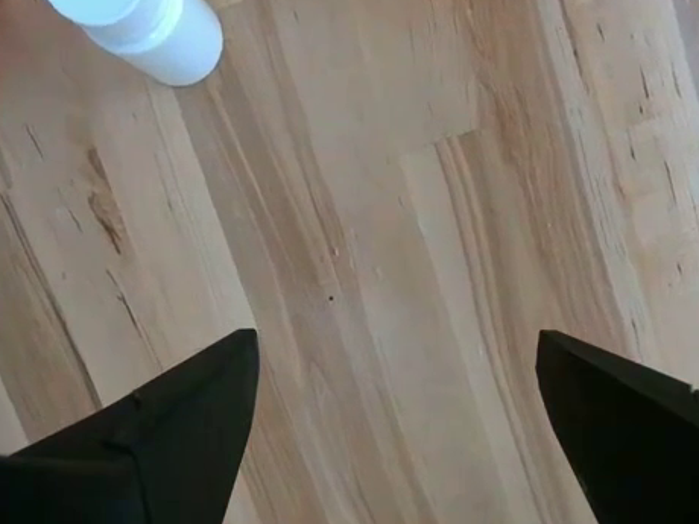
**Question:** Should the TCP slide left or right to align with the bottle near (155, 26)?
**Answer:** Should be left.

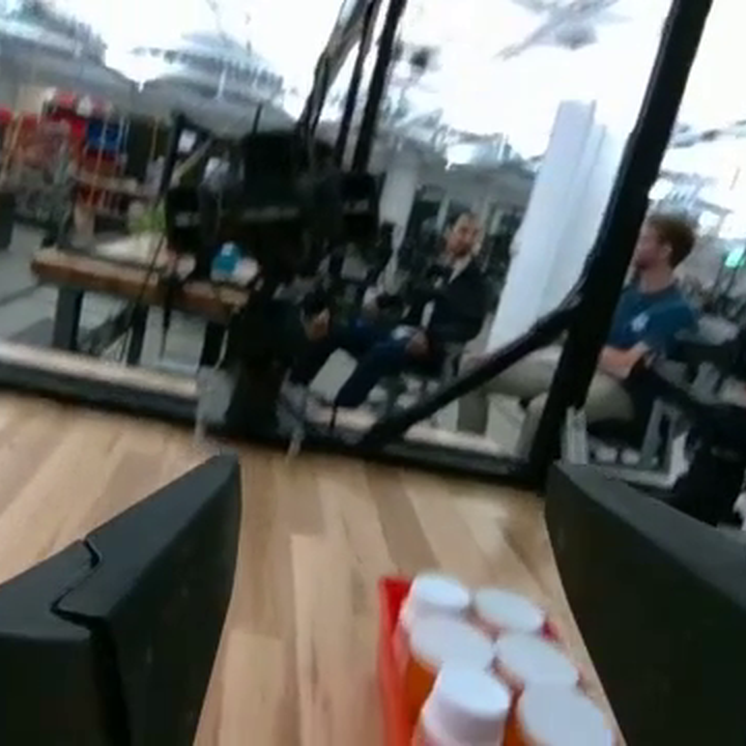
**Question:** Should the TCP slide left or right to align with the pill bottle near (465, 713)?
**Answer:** Should be right.

